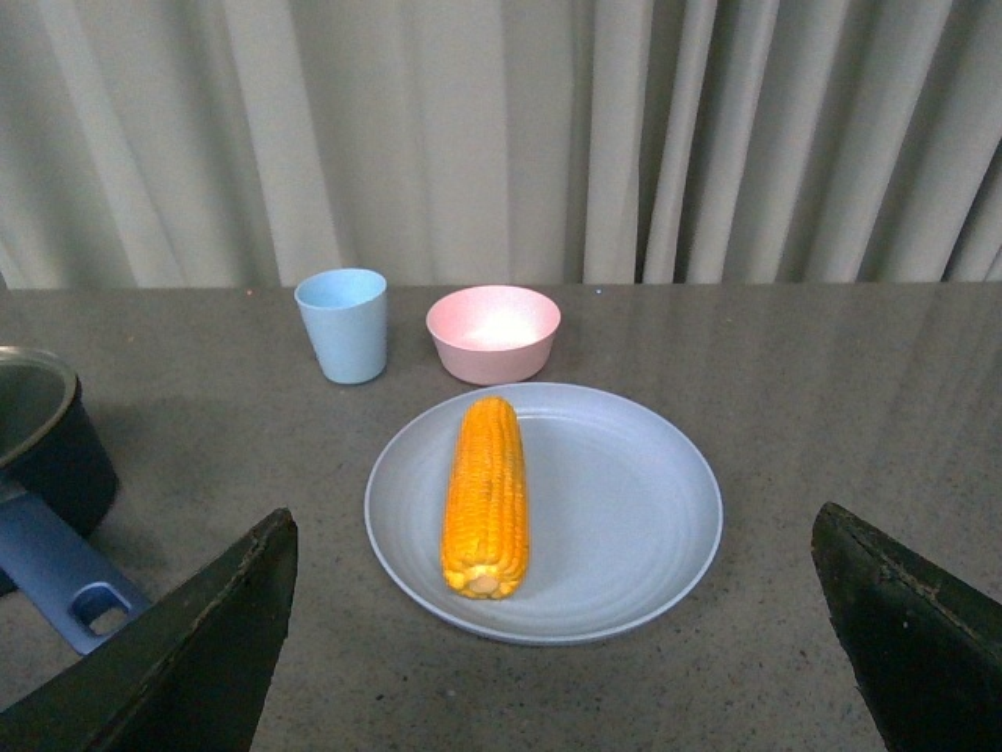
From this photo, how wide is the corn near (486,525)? approx. 4.7 centimeters
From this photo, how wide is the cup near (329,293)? approx. 6.4 centimeters
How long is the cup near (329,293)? approx. 10.0 centimeters
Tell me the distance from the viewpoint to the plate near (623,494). approx. 42.1 centimeters
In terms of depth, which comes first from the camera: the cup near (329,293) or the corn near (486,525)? the corn
